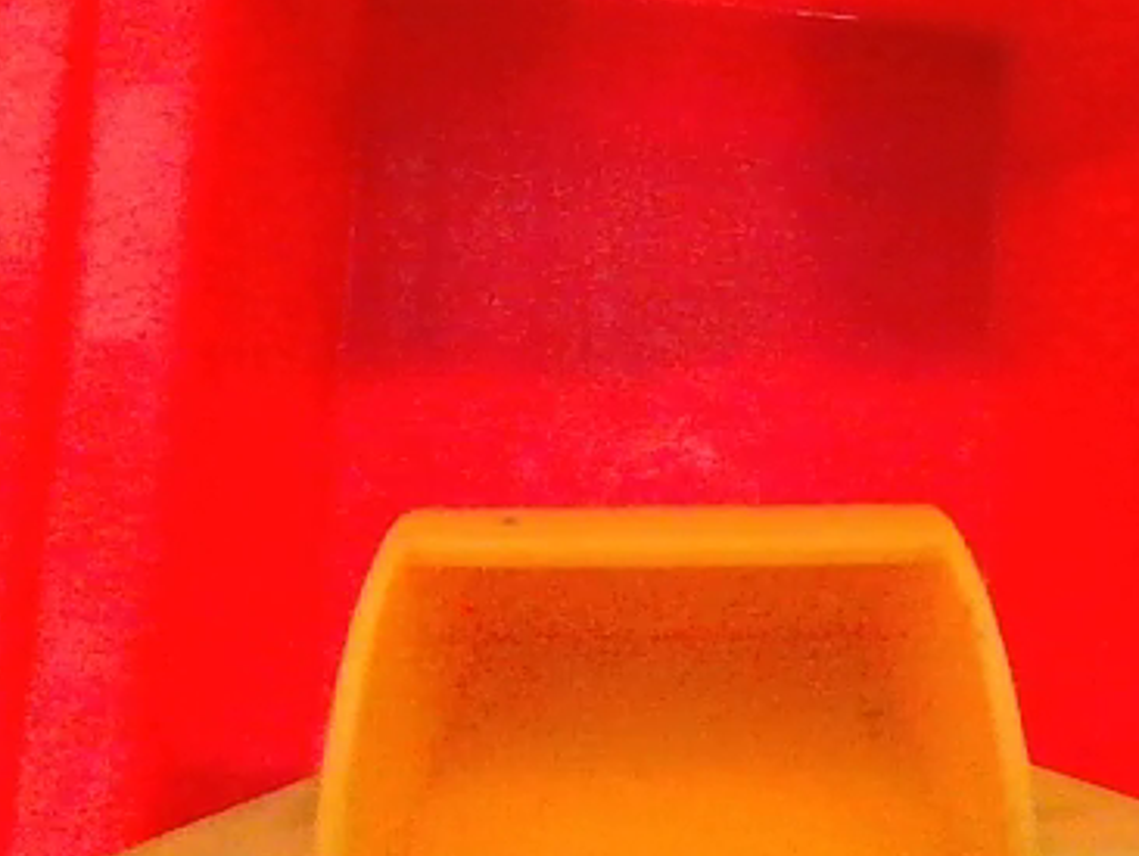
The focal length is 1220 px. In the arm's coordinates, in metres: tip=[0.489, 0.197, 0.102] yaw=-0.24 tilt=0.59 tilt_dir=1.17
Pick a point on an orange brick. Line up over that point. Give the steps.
Orange brick: pixel (679, 795)
Spot straight below the gripper: (671, 804)
Offset right in the picture ≈ -0.003 m
Offset up in the picture ≈ 0.007 m
Picture right, in the arm's axes = (cos(yaw), sin(yaw)) = (cos(-0.24), sin(-0.24)) = (0.971, -0.238)
Picture up, in the arm's axes = (-sin(yaw), cos(yaw)) = (0.238, 0.971)
Move = offset right × picture right + offset up × picture up = -0.003 × (0.971, -0.238) + 0.007 × (0.238, 0.971) = (-0.001, 0.008) m
Target = tip + move = (0.489, 0.197) + (-0.001, 0.008) = (0.488, 0.205) m
Length of the move = √((-0.001)² + 0.008²) = 0.008 m
Lined up already (within 0.02 m)? 0.008 < 0.02, so yes
